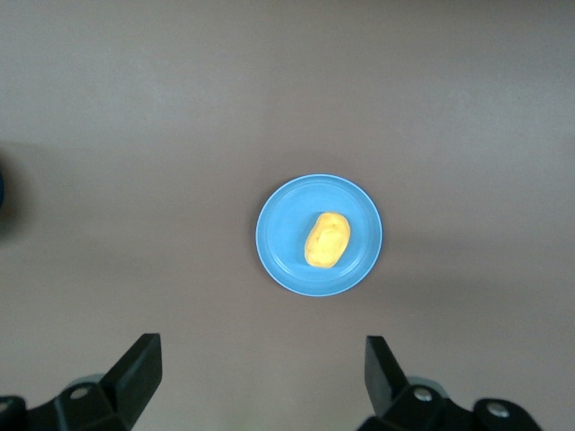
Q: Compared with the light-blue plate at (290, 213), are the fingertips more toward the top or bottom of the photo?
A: bottom
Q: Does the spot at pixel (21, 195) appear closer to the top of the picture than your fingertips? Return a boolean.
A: true
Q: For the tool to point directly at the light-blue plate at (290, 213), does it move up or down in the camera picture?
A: up
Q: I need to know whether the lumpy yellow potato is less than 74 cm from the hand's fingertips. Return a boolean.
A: true
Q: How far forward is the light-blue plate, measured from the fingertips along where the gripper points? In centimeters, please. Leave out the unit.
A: 40.0
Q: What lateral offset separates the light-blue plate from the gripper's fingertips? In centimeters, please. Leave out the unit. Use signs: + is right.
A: 1.6
